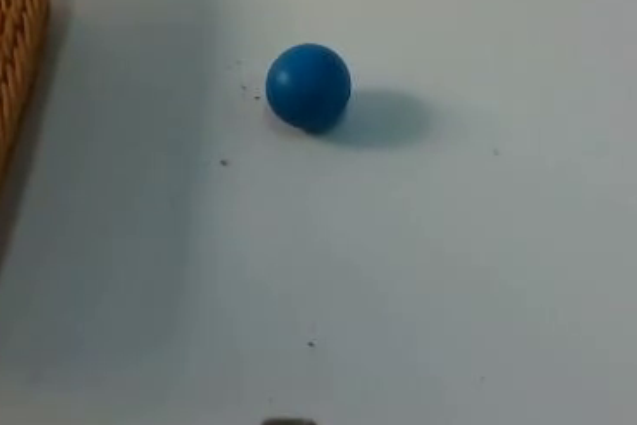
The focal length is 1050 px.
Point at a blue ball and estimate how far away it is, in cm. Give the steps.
Position in the image: (309, 87)
Endpoints: (291, 125), (324, 47)
Apparent size = sqrt((324 - 291)^2 + (125 - 47)^2) = 85 px
Real size: about 4.1 cm
Depth = focal length * real size / apparent size = 1050 * 4.1 / 85 = 50.6 cm
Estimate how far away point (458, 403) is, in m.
0.422
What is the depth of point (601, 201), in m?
0.486
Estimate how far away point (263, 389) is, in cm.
43.1
